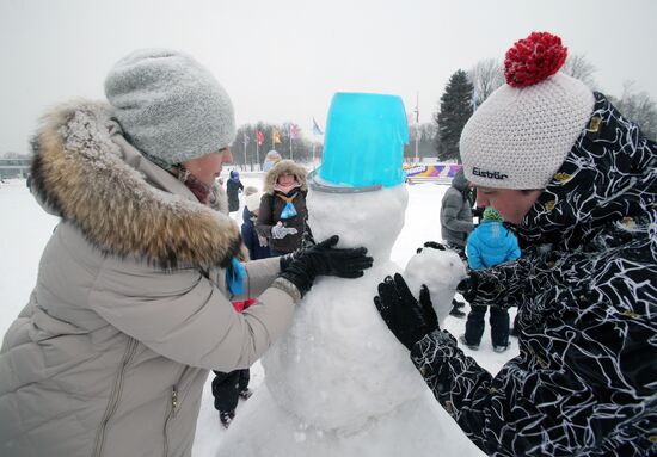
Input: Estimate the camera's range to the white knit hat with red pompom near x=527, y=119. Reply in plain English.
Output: The depth of the white knit hat with red pompom near x=527, y=119 is 746mm.
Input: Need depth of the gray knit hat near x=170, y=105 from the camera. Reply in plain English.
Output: Looking through the camera, the gray knit hat near x=170, y=105 is about 821mm away.
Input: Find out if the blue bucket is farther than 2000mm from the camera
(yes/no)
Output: no
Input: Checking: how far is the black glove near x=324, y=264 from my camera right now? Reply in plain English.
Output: The distance between the camera and the black glove near x=324, y=264 comes out to 999mm.
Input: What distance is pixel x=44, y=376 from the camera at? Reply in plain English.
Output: From the lens, pixel x=44, y=376 is about 816mm away.
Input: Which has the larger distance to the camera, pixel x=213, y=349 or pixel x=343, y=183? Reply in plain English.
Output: Comparing pixel x=343, y=183 and pixel x=213, y=349, the more distant object is pixel x=343, y=183.
